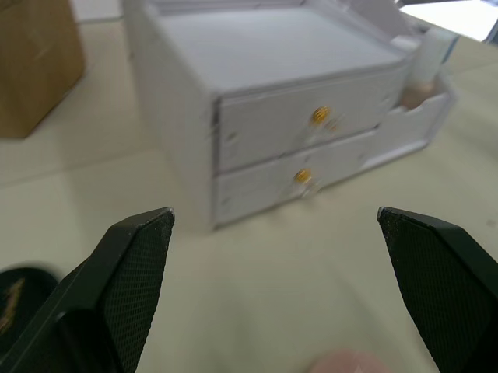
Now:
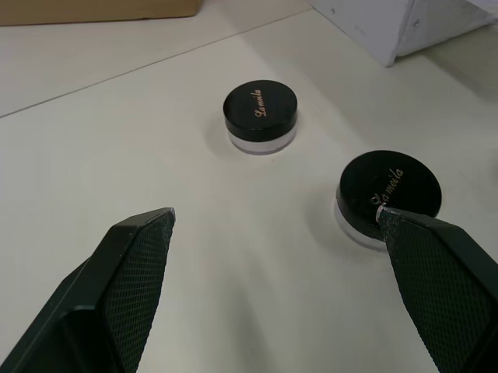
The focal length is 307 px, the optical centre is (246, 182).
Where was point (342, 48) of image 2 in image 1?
[178, 205]
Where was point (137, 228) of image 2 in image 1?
on the gripper
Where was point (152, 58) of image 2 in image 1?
out of view
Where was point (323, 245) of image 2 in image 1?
out of view
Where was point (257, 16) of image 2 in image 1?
[104, 151]
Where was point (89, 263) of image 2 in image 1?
on the gripper
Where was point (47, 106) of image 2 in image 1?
out of view
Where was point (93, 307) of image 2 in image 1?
on the gripper
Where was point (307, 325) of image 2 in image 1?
out of view
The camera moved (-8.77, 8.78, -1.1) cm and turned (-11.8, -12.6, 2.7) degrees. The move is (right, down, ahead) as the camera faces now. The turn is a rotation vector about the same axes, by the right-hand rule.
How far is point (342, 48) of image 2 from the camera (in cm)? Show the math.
Same point in image 1: (178, 205)
Lens distortion: small
Without the rotation = (178, 205) rotated by (11.8, 12.6, -2.7) degrees = (246, 143)
Parallax in x = 246 - 342 = -96 px
Pixels from centre = 246 - 246 = 0 px
Depth = (focal length × move right - pixels from centre × move ahead) / parallax = (307 × (-8.77) - 0 × (-1.1)) / (-96) = (-2692.39 - 0) / (-96) = -2692.39 / (-96) = 28.0 cm
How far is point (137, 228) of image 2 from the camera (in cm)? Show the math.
Same point in image 1: it moves with the camera, so can't triangulate
Estimated depth ≈ 7.4 cm
